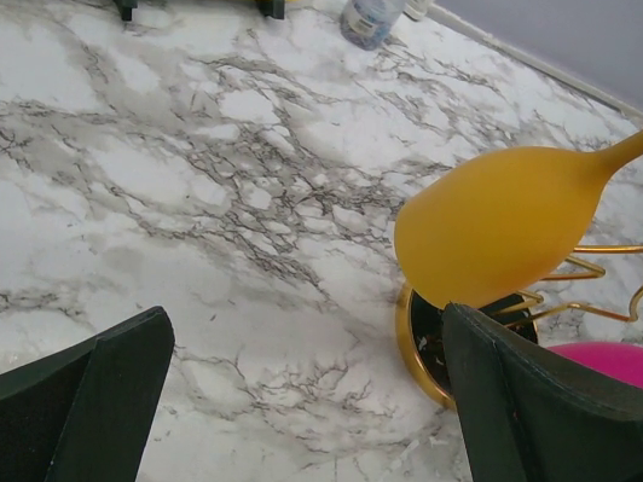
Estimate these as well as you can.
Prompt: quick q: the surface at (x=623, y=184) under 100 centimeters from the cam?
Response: Yes

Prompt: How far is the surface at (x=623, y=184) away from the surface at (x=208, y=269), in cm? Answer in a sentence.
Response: The estimated distance from the surface at (x=208, y=269) to the surface at (x=623, y=184) is 60.1 centimeters.

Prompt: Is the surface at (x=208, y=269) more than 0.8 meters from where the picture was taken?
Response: No

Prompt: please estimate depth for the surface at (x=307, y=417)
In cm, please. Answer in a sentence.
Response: The surface at (x=307, y=417) is at a depth of 36.9 centimeters.

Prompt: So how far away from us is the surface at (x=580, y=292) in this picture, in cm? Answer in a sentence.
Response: From the viewpoint of this photo, the surface at (x=580, y=292) is 54.7 centimeters away.

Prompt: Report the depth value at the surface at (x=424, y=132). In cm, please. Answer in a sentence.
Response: The surface at (x=424, y=132) appears at a camera distance of 54.5 centimeters.

